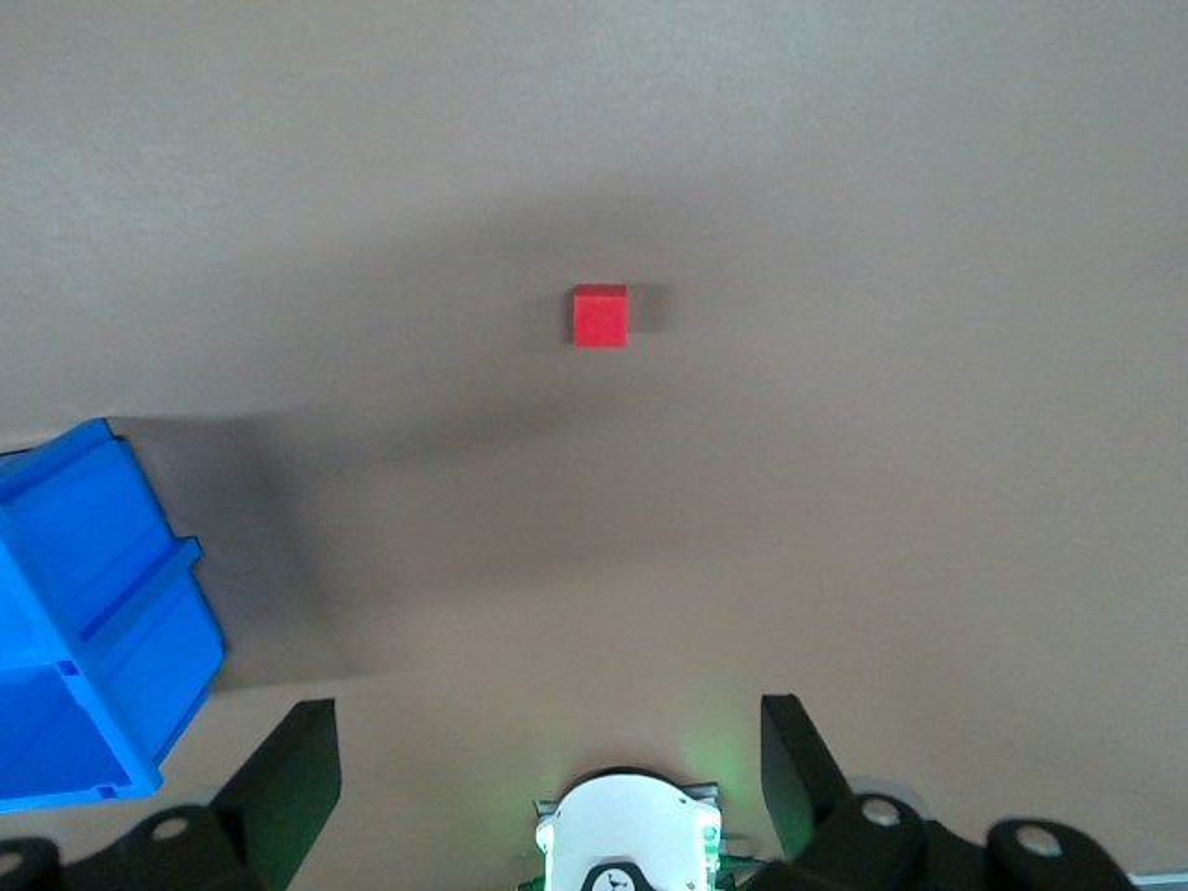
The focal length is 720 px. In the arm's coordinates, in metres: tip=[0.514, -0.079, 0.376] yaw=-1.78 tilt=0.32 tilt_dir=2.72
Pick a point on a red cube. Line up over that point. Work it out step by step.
Red cube: pixel (598, 316)
Going straight down, the gripper lands at: (611, 323)
Error right in the image ~ -0.008 m
Error up in the image ~ 0.004 m
Image right, in the arm's axes = (cos(yaw), sin(yaw)) = (cos(-1.78), sin(-1.78)) = (-0.208, -0.978)
Image up, in the arm's axes = (-sin(yaw), cos(yaw)) = (0.978, -0.208)
Move = error right * image right + error up * image up = -0.008 * (-0.208, -0.978) + 0.004 * (0.978, -0.208) = (0.006, 0.007) m
Target = tip + move = (0.514, -0.079) + (0.006, 0.007) = (0.520, -0.072) m
Length of the move = sqrt(0.006**2 + 0.007**2) = 0.009 m
Lined up before moving (within 0.02 m)? 0.009 < 0.02, so yes
